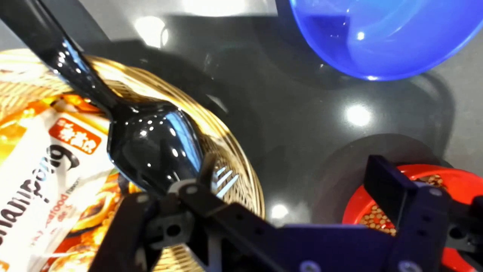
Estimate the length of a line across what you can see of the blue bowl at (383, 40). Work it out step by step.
Physical size ≈ 10.8 cm
Edges: (306, 40), (469, 40)
Apparent size = 469 - 306 = 163 px
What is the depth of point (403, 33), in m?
0.215
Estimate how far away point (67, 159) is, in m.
0.173
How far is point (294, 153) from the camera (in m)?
0.253
